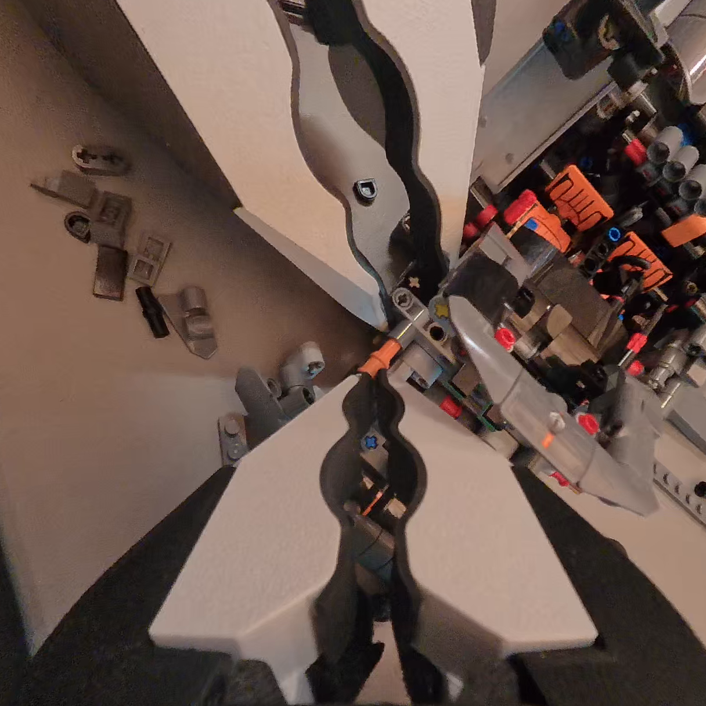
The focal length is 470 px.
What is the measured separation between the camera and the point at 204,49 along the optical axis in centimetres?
10.2

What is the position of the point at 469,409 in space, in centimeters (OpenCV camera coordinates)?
(3.8, 1.9, 14.6)

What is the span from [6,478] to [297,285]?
108 millimetres

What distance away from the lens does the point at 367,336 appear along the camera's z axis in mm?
179

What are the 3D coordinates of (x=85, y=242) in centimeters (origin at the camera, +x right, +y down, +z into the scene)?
(-8.4, -3.2, 15.9)

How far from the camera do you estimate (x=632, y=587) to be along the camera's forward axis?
0.064m

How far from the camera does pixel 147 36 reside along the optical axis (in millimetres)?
99

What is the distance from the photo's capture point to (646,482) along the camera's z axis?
103 mm

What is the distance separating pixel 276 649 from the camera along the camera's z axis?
6.1 centimetres

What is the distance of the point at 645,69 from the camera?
0.121 m

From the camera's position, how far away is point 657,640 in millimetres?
56

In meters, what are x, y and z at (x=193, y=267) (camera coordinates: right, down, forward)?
(-0.053, -0.026, 0.167)

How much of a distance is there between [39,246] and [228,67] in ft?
0.298

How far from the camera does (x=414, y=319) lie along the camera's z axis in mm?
154

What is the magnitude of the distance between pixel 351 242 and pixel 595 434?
8.3 cm
